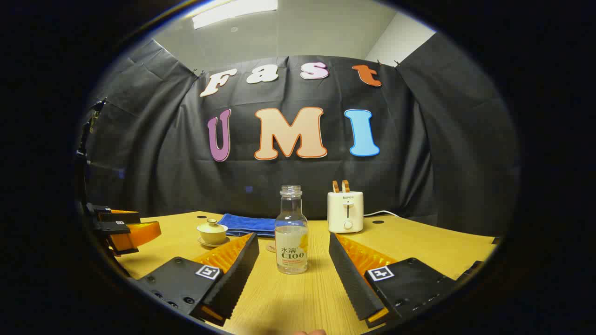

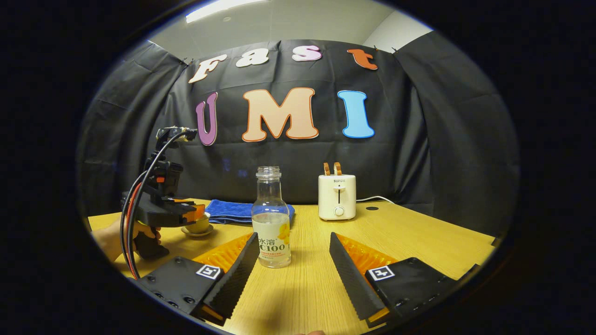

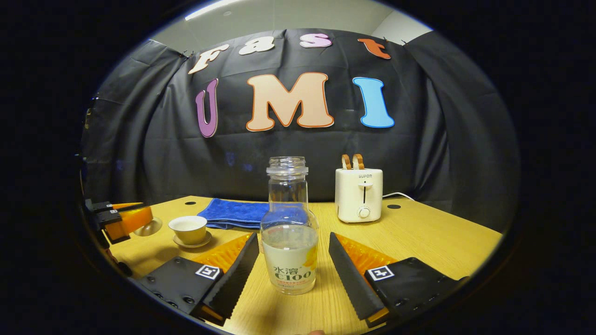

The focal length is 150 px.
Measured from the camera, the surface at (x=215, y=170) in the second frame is 71.8 centimetres away.
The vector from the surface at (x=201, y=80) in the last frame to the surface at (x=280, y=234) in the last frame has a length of 104.6 centimetres.
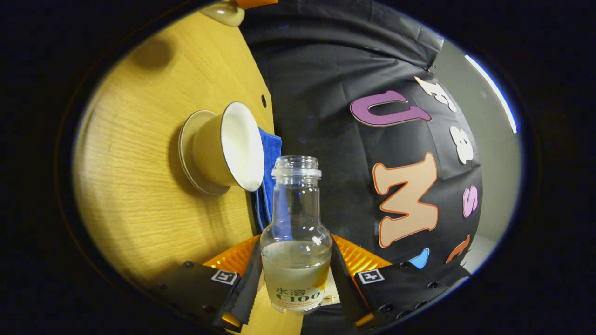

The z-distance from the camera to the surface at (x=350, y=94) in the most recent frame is 57.2 centimetres.
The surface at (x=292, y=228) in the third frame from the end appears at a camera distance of 42.4 centimetres.
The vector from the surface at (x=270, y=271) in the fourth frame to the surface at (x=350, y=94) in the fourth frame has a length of 73.4 centimetres.
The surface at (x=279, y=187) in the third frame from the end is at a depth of 22.9 centimetres.
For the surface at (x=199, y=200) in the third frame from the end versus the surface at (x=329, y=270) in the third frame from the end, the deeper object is the surface at (x=199, y=200) in the third frame from the end.
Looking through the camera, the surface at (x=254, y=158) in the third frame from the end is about 69.6 centimetres away.
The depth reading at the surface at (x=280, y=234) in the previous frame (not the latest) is 12.2 centimetres.
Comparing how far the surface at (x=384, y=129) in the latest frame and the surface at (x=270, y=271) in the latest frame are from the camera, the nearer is the surface at (x=270, y=271) in the latest frame.
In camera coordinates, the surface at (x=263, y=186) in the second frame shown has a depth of 21.8 centimetres.
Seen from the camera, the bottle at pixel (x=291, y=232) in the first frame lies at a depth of 23.3 centimetres.
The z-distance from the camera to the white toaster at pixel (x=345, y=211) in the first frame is 47.8 centimetres.
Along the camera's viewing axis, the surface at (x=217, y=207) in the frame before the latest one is 46.1 centimetres out.
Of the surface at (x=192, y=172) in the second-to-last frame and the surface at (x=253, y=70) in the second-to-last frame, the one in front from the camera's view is the surface at (x=253, y=70) in the second-to-last frame.
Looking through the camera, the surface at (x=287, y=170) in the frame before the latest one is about 12.8 centimetres away.
